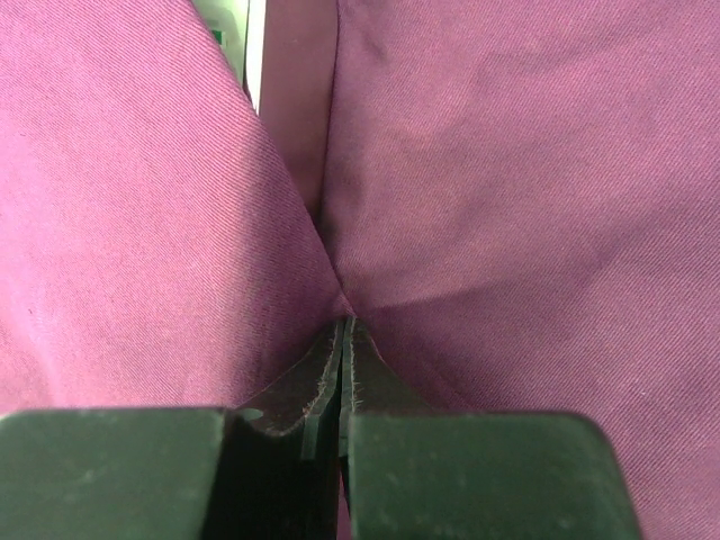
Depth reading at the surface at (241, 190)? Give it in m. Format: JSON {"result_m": 0.103}
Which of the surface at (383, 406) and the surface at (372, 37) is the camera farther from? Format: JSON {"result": "surface at (372, 37)"}
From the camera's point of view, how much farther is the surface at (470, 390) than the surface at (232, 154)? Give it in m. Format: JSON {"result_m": 0.035}
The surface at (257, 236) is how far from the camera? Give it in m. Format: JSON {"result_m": 0.107}
